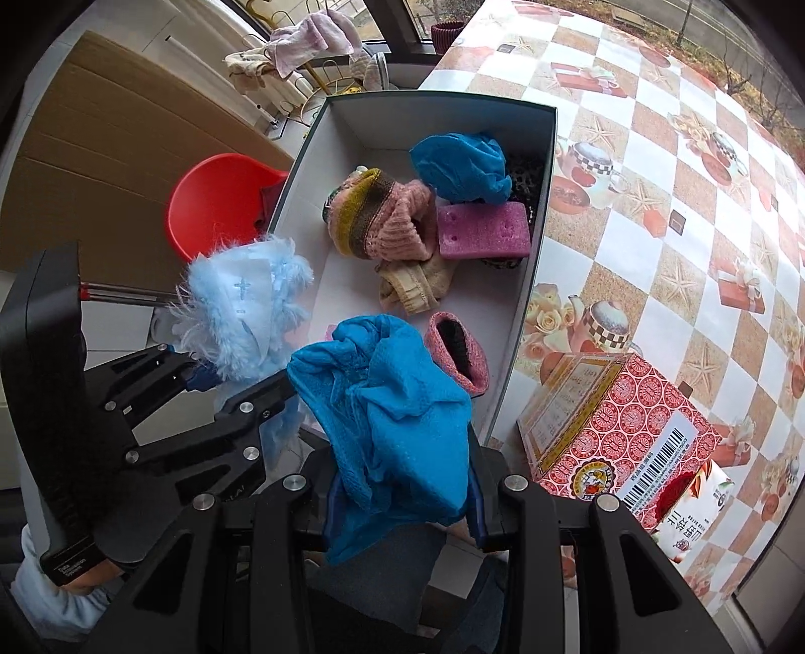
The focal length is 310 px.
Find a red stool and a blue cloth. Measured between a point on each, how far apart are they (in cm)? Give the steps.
Red stool: at (216, 202), depth ≈ 53.5 cm
Blue cloth: at (392, 416), depth ≈ 8.2 cm
Gap in the image plane ≈ 52.4 cm
Depth gap = 53.5 - 8.2 = 45.3 cm
Straight-line distance = sqrt(gap in the image plane^2 + depth gap^2) = sqrt(52.4^2 + 45.3^2) = 69.3 cm
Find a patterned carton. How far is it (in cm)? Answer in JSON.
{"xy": [608, 425], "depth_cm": 11.1}
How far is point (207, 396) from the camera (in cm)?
91.6
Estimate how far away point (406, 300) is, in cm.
24.8
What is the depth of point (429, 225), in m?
0.24
